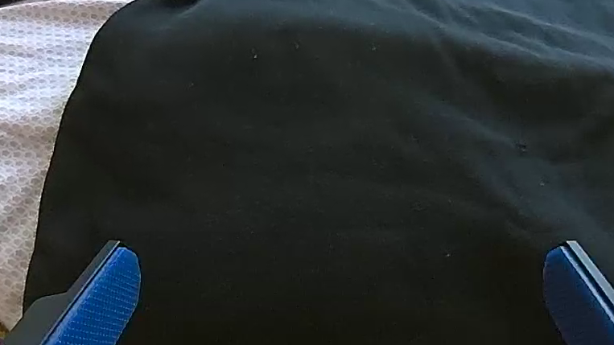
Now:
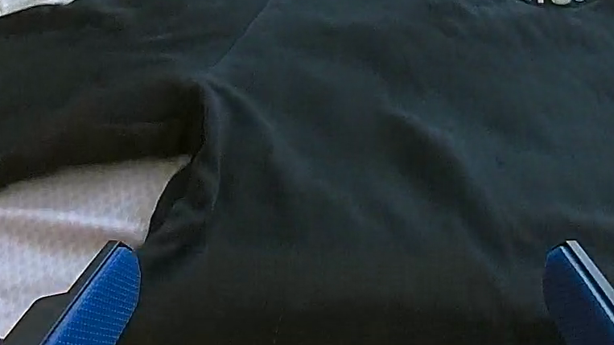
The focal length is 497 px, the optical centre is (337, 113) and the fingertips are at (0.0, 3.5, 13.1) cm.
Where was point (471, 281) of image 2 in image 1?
[418, 26]
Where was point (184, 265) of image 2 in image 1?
[188, 7]
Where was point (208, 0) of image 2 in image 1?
out of view
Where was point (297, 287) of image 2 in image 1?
[277, 15]
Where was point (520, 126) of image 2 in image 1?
out of view
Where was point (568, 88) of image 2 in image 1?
out of view
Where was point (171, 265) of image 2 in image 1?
[178, 5]
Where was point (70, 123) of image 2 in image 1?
out of view
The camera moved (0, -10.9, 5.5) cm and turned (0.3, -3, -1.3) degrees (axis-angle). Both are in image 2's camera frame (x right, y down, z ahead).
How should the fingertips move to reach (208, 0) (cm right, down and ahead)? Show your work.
In image 1: out of view, so can't triangulate
Estimated depth: about 29.0 cm
Right of the camera: about -7.8 cm
Down from the camera: about -6.9 cm
From the fingertips = (right, down, depth) - fingertips = (-7.8, -6.9, 29.0) - (0.0, 3.5, 13.1) = (-7.8, -10.4, 15.9) cm
Would closing now pinch that exact spot? no
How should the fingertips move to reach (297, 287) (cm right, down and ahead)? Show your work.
In image 1: (277, 15)
Lens distortion: small
With the camera's turn undone = (277, 15) rotated by (-0.3, 3, 1.3) degrees = (305, 17)
Shift in y = 17 - 287 = -270 px
Pixels from centre = 17 - 113 = -96 px
Depth = (focal length * move down - pixels from centre * move ahead) / shift = (497 * (-10.9) - (-96) * 5.5) / (-270) = (-5417.3 - (-528)) / (-270) = -4889.3 / (-270) = 18.1 cm
Right of the camera: about -1.5 cm
Down from the camera: about 6.6 cm
From the fingertips = (right, down, depth) - fingertips = (-1.5, 6.6, 18.1) - (0.0, 3.5, 13.1) = (-1.5, 3.1, 5.0) cm
Would closing now pinch that exact spot? no
